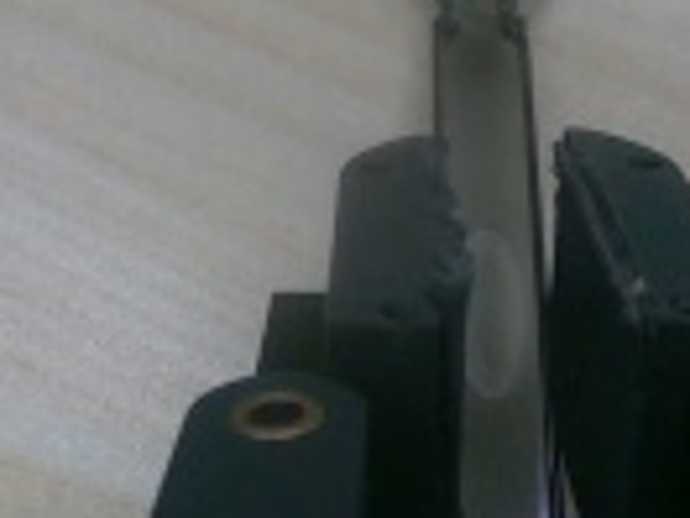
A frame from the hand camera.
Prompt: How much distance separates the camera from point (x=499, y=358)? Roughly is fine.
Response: Point (x=499, y=358) sits about 10 cm away.

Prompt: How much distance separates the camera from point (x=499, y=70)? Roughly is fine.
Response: Point (x=499, y=70) sits about 12 cm away.

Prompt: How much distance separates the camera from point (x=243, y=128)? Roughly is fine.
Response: Point (x=243, y=128) sits about 14 cm away.

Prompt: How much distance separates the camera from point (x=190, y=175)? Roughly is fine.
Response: Point (x=190, y=175) sits about 13 cm away.

